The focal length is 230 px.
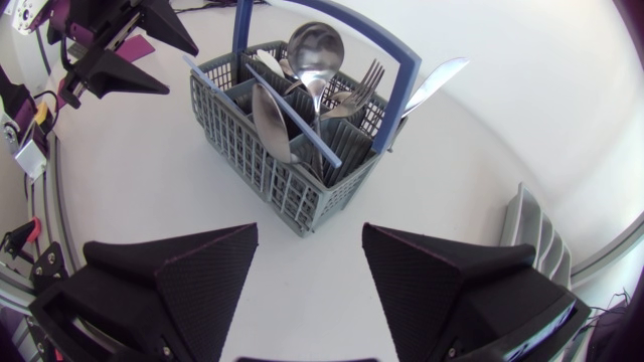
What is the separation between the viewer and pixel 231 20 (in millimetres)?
637

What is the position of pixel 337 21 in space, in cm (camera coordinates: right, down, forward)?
(8.8, -52.6, 68.7)

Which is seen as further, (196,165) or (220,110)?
(196,165)

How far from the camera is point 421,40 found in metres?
0.55

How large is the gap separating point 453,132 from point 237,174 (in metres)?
0.47

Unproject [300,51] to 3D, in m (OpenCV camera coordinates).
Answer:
(-0.009, -0.086, 0.152)

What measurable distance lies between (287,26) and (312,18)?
0.16 metres

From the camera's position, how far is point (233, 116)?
199 mm

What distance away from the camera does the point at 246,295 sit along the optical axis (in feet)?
0.68

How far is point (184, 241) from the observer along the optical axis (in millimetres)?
64

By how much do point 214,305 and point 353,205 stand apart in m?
0.25

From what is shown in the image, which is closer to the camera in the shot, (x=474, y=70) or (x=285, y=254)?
(x=285, y=254)

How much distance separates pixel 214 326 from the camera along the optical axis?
65 mm

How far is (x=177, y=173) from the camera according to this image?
0.28 metres

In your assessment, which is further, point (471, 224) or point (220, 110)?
point (471, 224)

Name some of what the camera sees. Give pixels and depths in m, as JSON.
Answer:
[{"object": "large spoon", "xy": [314, 49], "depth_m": 0.148}]

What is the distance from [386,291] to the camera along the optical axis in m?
0.08

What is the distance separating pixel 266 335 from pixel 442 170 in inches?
15.06
